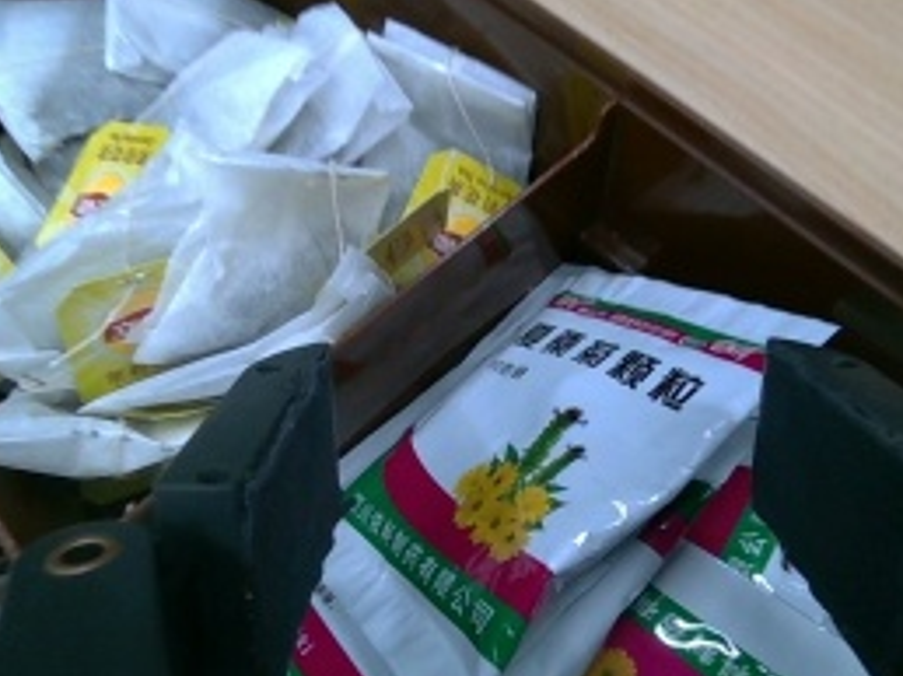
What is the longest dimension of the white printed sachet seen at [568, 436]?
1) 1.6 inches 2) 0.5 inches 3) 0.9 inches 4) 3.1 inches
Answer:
4
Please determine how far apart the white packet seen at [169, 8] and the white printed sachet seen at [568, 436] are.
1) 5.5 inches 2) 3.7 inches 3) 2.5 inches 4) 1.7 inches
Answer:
1
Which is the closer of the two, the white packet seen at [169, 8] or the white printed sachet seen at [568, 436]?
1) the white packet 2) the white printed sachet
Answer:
2
